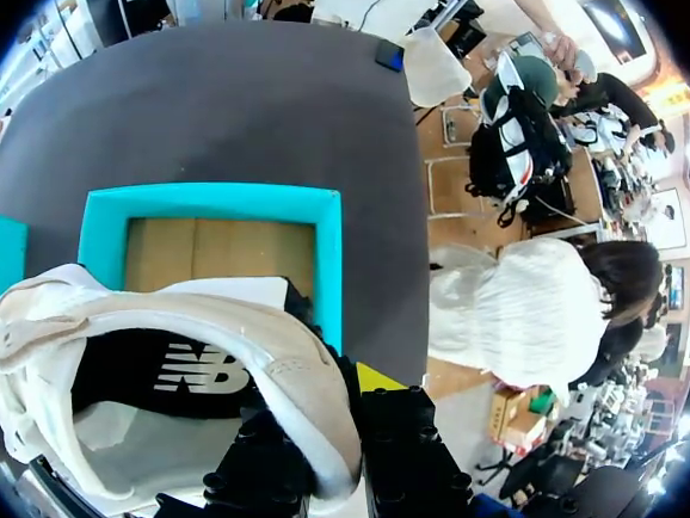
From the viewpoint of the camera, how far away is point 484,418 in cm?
145.9

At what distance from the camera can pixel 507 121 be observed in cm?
70.6

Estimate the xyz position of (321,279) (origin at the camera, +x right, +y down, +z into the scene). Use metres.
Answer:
(-0.035, 0.031, 0.378)

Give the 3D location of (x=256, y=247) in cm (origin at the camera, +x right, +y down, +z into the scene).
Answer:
(-14.9, -2.0, 40.6)

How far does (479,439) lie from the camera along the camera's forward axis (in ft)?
4.721

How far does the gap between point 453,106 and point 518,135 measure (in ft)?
3.834

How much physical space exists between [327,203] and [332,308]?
0.455 feet

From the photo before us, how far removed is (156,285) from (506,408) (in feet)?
6.865

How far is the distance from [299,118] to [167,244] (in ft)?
1.157

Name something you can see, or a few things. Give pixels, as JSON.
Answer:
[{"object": "cream cloth sneaker", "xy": [140, 333]}]

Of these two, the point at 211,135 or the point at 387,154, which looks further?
the point at 387,154

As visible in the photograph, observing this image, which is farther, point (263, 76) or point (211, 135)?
point (263, 76)

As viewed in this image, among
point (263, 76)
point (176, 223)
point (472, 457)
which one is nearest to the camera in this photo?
point (176, 223)

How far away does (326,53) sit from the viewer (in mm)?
505

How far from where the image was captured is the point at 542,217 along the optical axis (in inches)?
62.88

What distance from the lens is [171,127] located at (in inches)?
14.86

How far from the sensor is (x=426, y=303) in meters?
0.499

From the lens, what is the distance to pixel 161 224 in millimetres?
356
